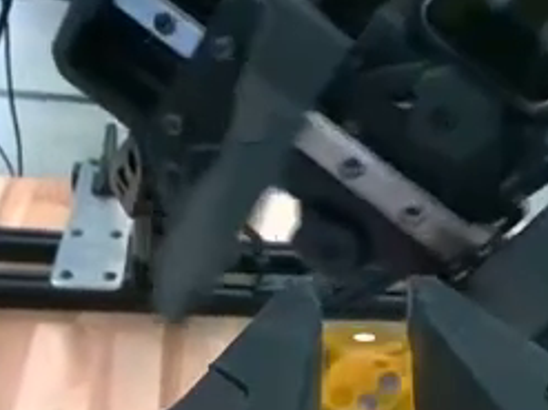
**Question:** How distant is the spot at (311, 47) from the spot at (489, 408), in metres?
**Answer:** The spot at (489, 408) and the spot at (311, 47) are 0.104 metres apart.

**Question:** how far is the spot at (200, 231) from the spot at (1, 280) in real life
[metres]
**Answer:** As the crow flies, the spot at (1, 280) to the spot at (200, 231) is 0.430 metres.

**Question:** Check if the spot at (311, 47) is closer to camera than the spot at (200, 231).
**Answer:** No.

